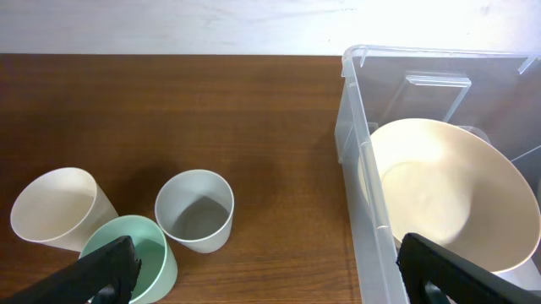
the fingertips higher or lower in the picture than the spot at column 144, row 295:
higher
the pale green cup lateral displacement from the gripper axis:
12.9 centimeters to the left
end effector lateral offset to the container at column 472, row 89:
28.0 centimeters to the right
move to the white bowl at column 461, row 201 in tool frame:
23.9 centimeters to the right, 13.4 centimeters down, 21.1 centimeters forward
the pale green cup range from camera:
28.4 centimeters
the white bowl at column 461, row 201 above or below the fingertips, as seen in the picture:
above
